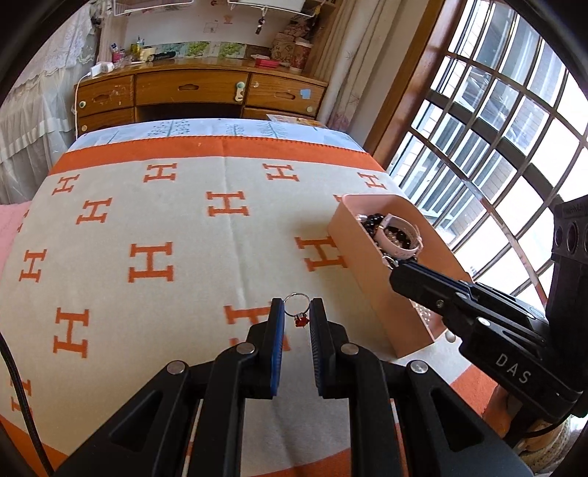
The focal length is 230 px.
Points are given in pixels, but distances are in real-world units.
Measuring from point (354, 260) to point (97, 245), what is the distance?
272mm

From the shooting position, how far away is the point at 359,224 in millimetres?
213

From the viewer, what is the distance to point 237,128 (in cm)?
39.4

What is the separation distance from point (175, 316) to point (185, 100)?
3.091 ft

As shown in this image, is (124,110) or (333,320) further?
(124,110)

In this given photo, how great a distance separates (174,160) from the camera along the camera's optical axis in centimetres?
27.9

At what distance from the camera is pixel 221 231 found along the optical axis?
0.223 metres

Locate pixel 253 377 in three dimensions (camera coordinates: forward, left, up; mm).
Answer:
(69, 14, -45)

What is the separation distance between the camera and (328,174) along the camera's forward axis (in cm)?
35.1

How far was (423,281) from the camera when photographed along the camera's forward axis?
0.112 metres

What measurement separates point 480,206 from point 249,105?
953 mm

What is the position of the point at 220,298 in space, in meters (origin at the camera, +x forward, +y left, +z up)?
(0.179, 0.060, -0.042)

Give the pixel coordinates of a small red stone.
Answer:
[298, 311]

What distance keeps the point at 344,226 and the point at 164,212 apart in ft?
0.647

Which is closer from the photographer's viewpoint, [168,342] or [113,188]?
[168,342]

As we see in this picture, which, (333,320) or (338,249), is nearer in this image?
(333,320)

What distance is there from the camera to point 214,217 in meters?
0.232

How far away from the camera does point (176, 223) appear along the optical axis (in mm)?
214
